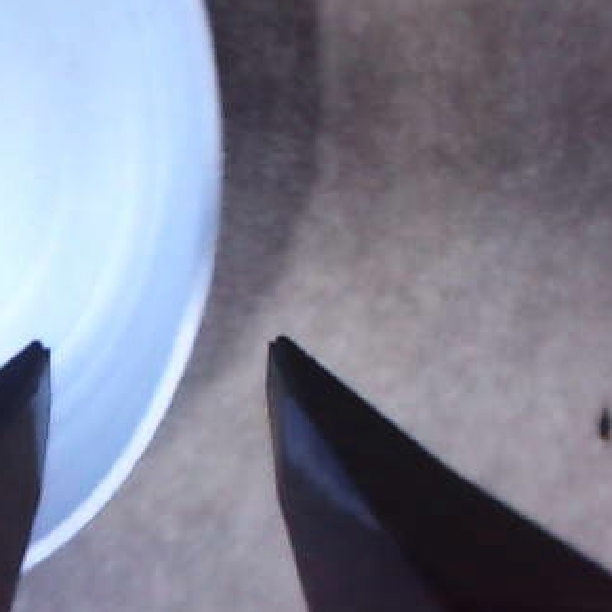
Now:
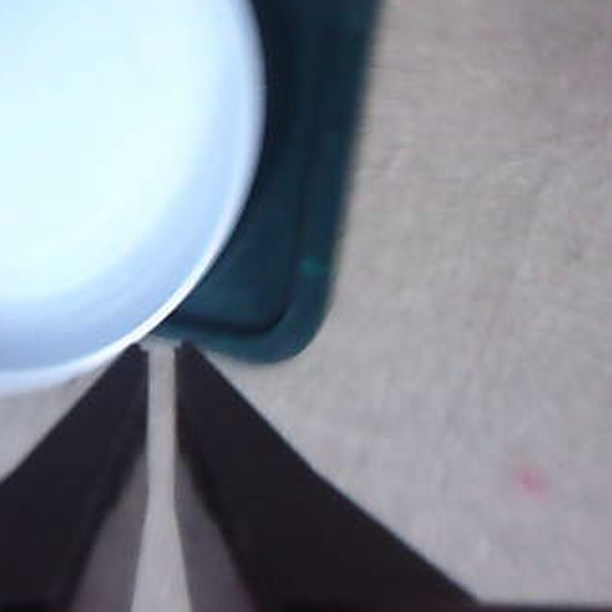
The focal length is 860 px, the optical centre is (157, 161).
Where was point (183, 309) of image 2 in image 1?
out of view
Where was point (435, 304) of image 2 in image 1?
out of view
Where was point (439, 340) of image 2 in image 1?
out of view
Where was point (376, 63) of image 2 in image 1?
out of view
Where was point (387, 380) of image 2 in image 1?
out of view
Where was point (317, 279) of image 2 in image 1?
out of view
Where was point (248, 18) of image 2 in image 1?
out of view
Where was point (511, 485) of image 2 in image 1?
out of view
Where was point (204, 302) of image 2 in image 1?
out of view
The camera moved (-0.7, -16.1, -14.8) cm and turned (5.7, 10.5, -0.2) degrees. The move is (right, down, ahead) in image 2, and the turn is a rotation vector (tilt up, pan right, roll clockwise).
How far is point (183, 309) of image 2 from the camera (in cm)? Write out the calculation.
Match in image 1: out of view, so can't triangulate
Depth ~ 30.7 cm
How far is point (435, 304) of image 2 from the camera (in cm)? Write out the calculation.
Match in image 1: out of view, so can't triangulate
Depth ~ 28.9 cm
